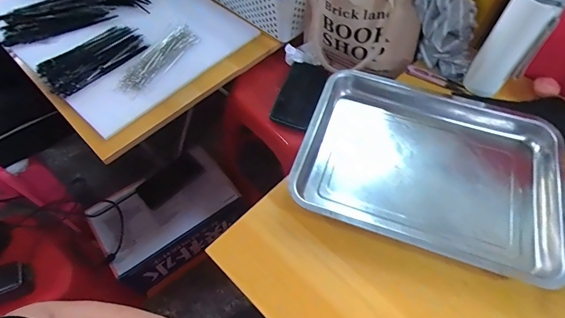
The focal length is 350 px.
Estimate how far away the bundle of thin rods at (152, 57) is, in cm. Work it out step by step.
Edge pixels: (123, 92), (189, 29)
Actual size: about 17.8 cm
Size in the image = sqrt((189 - 123)^2 + (92 - 29)^2) = 91 px
Distance from the camera = focal length * actual size / size in the image = 350 * 17.8 / 91 = 68.5 cm
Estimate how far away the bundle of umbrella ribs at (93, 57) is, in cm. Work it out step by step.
Edge pixels: (45, 83), (143, 35)
Actual size: about 20.9 cm
Size in the image = sqrt((143 - 45)^2 + (83 - 35)^2) = 109 px
Distance from the camera = focal length * actual size / size in the image = 350 * 20.9 / 109 = 67.1 cm
